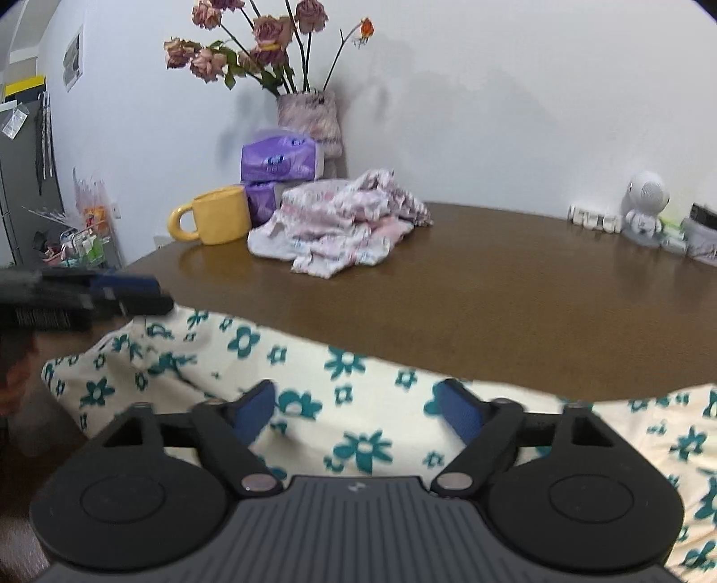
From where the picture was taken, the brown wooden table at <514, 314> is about 10.9 inches away.
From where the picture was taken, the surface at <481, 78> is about 19.7 inches away.
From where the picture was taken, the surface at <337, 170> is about 28.8 inches away.
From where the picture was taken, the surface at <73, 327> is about 5.3 inches away.
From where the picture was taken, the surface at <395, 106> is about 23.8 inches away.
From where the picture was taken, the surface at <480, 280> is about 13.3 inches away.
